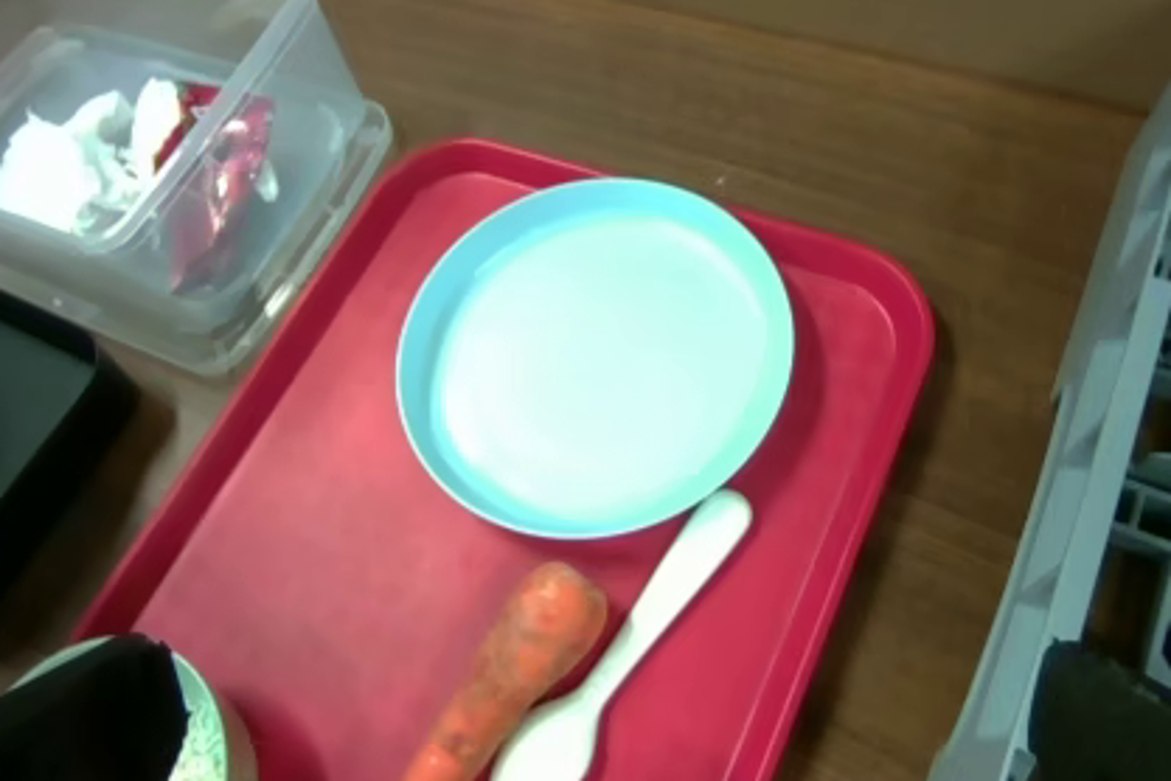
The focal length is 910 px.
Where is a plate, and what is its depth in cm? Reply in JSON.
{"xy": [599, 335], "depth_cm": 43.7}
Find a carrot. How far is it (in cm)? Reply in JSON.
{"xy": [548, 622], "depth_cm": 34.3}
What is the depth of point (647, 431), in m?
0.409
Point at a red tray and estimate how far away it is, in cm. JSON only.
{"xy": [313, 574], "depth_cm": 41.2}
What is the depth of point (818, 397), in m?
0.405
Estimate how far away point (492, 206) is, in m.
0.491
